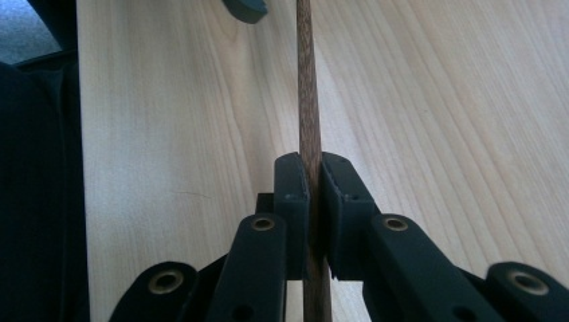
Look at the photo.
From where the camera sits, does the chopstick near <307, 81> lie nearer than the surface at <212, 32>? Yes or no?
Yes
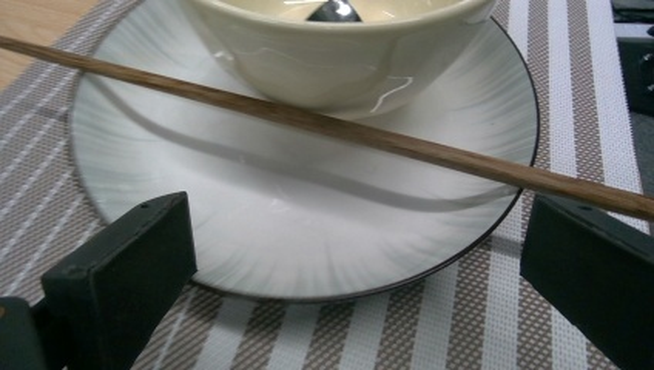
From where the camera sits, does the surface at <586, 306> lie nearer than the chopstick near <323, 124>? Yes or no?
Yes
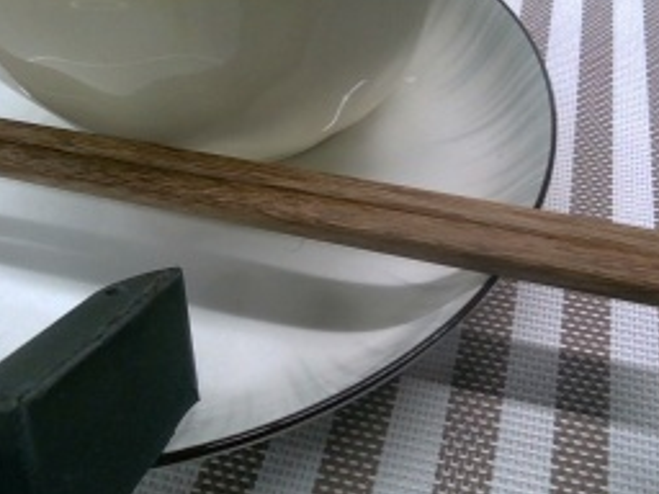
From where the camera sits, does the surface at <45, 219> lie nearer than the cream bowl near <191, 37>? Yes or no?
No
